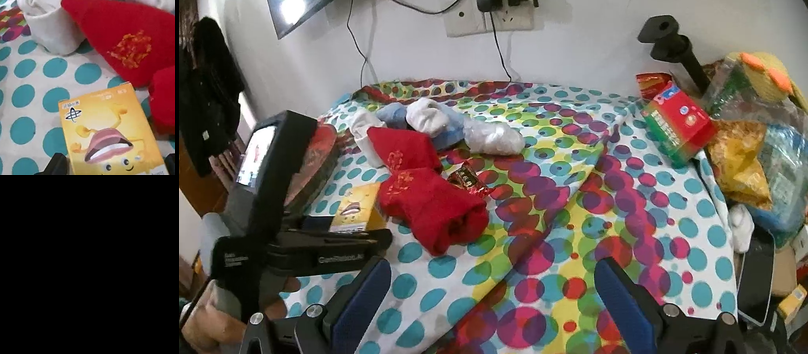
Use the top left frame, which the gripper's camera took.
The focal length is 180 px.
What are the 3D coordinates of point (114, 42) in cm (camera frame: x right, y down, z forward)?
(2.0, -3.4, 12.9)

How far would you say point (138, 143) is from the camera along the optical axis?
0.092 meters

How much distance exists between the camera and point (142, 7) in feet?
0.411

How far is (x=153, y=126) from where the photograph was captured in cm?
12.3

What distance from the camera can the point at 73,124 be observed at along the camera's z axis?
0.105m

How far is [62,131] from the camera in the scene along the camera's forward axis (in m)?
0.132

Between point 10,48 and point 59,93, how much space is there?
0.100m

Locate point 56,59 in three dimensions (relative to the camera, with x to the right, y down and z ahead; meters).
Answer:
(-0.031, -0.028, 0.174)

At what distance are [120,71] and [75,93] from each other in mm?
41

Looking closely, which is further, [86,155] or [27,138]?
[27,138]

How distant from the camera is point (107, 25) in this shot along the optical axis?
0.415 feet

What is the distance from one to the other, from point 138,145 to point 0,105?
0.130 metres

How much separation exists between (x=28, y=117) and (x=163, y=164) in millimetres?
112

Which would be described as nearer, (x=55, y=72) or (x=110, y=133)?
(x=110, y=133)

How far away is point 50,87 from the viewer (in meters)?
0.157

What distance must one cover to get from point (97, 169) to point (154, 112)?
0.158 feet

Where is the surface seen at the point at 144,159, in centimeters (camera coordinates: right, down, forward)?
(3.0, 3.9, 8.6)

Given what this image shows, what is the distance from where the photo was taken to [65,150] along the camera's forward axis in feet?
0.406

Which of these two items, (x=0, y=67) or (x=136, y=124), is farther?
(x=0, y=67)

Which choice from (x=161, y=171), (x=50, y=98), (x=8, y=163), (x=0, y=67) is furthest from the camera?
(x=0, y=67)

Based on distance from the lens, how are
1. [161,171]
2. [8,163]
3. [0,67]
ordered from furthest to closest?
[0,67] > [8,163] > [161,171]

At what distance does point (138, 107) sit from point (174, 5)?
10.2 cm

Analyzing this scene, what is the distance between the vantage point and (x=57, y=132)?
132 mm
